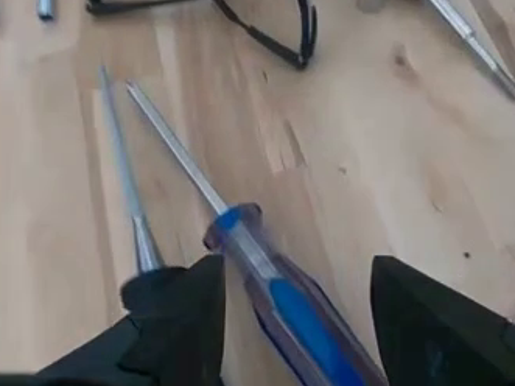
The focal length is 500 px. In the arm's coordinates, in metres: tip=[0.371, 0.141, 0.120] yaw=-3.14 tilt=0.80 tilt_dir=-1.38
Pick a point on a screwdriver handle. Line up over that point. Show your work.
Screwdriver handle: pixel (301, 321)
Where the gripper would land: (326, 334)
Error right in the image ≈ -0.009 m
Error up in the image ≈ 0.006 m
Image right, in the arm's axes = (cos(yaw), sin(yaw)) = (cos(-3.14), sin(-3.14)) = (-1.000, -0.002)
Image up, in the arm's axes = (-sin(yaw), cos(yaw)) = (0.002, -1.000)
Move = error right · image right + error up · image up = -0.009 · (-1.000, -0.002) + 0.006 · (0.002, -1.000) = (0.009, -0.006) m
Goal = tip + move = (0.371, 0.141) + (0.009, -0.006) = (0.380, 0.135) m
Length of the move = √(0.009² + (-0.006)²) = 0.011 m
Already lined up (within 0.02 m)? 0.011 < 0.02, so yes
